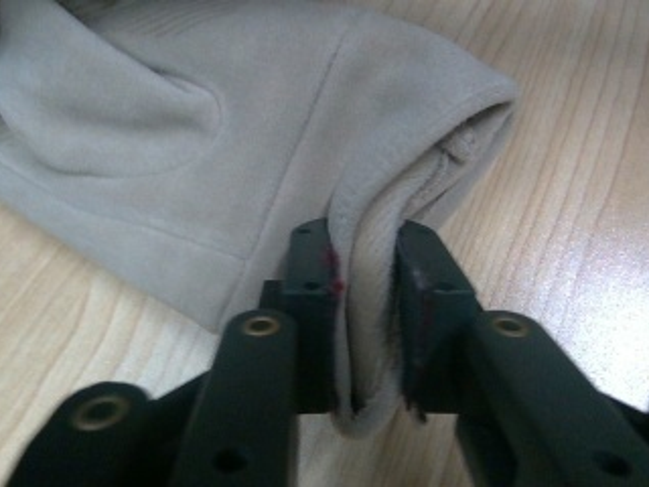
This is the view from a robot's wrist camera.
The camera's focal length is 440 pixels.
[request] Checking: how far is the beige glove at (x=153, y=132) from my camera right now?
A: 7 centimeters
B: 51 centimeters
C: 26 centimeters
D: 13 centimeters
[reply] D: 13 centimeters
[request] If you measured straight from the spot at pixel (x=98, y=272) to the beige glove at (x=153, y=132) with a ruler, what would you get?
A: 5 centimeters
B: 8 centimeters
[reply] A: 5 centimeters
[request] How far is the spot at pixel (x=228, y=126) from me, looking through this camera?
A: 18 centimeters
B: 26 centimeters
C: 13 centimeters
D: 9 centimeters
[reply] C: 13 centimeters
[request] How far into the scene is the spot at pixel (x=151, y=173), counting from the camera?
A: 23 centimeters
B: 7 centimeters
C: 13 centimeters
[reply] C: 13 centimeters
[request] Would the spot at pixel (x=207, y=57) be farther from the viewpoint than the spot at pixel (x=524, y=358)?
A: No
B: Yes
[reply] B: Yes
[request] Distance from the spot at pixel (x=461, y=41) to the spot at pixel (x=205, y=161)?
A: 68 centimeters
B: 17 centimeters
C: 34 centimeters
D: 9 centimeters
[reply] D: 9 centimeters
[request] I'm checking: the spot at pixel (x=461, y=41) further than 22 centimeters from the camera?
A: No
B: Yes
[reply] A: No
